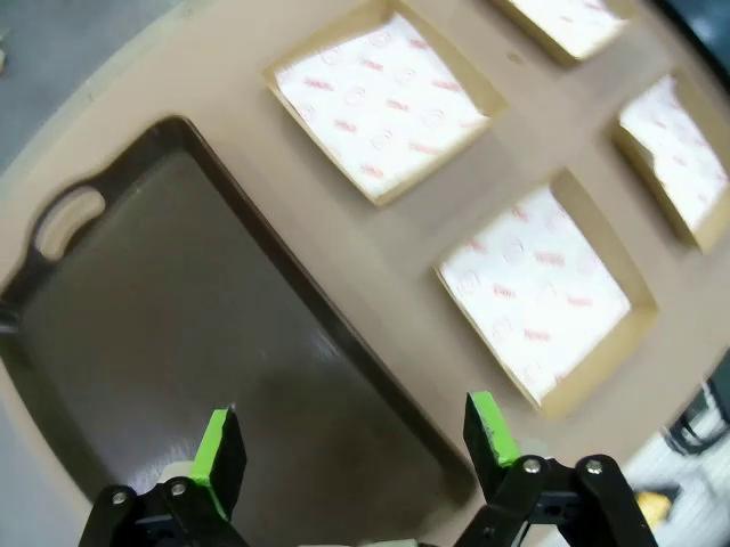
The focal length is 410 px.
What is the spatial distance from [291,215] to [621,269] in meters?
0.264

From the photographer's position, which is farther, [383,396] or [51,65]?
[51,65]

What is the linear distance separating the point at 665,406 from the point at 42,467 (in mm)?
607

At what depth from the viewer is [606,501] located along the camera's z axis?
0.234 ft

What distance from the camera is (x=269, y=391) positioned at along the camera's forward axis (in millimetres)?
293

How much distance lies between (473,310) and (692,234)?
0.210 meters

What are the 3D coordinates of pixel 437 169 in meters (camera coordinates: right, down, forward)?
(0.056, -0.083, 0.305)

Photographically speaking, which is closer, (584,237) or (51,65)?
(584,237)

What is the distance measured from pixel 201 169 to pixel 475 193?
0.215m

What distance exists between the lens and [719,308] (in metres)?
0.295

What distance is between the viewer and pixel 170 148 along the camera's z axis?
30.3 cm

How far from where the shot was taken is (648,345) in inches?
11.61

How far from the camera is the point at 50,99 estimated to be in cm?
102.1

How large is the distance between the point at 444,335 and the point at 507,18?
291 millimetres

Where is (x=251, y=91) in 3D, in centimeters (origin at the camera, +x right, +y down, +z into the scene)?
(-9.4, -15.6, 31.2)

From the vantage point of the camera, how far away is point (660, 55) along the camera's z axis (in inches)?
12.20

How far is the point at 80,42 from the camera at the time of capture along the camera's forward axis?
102.6 centimetres

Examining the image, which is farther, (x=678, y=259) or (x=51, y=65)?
(x=51, y=65)

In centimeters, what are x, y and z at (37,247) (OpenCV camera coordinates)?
(-28.9, -2.7, 28.4)

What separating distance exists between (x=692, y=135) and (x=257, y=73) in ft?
1.393

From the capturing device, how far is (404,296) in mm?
300
